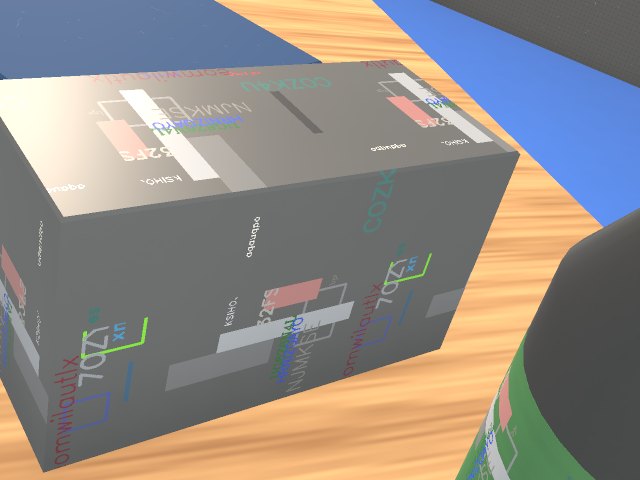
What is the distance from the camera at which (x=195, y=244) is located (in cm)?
19.4

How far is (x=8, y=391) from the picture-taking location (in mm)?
228

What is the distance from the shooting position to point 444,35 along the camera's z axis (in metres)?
2.779

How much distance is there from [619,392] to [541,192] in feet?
0.956

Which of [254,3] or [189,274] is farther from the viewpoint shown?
[254,3]

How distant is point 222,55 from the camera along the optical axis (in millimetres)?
322

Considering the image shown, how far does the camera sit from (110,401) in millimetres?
210

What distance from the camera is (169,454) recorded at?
8.93 inches

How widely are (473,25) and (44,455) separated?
2896 mm

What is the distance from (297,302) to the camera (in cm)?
22.8

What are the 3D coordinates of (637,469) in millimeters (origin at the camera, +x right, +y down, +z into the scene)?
(44, 32, 119)

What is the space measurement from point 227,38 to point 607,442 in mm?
253

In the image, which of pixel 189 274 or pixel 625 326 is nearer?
pixel 625 326

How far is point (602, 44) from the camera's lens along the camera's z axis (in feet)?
9.194

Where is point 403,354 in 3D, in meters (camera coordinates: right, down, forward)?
(0.027, 0.037, 0.276)

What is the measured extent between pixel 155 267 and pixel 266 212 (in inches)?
1.14

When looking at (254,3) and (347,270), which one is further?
(254,3)

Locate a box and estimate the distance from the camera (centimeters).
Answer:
[226,240], 19.9 centimeters
